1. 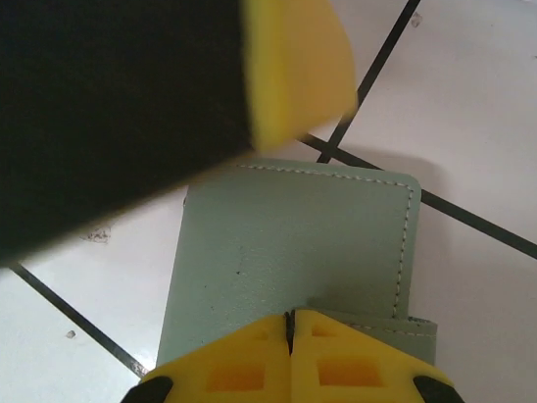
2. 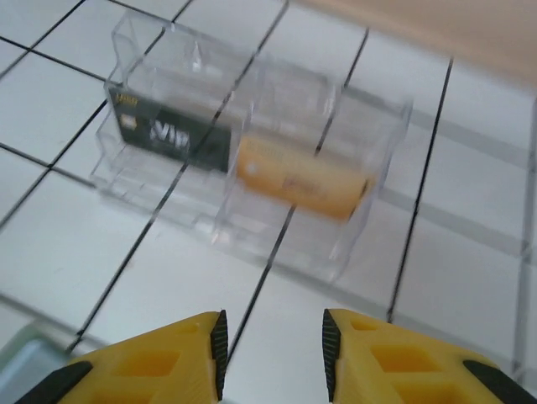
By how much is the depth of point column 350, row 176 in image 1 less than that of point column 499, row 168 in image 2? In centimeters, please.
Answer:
20.4 centimetres.
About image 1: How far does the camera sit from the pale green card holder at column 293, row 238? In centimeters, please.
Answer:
Approximately 11.2 centimetres.
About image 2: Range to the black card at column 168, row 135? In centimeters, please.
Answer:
Approximately 23.6 centimetres.
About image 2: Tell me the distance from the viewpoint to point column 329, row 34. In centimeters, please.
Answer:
Approximately 37.0 centimetres.
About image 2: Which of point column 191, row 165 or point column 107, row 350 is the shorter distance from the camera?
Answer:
Point column 107, row 350.
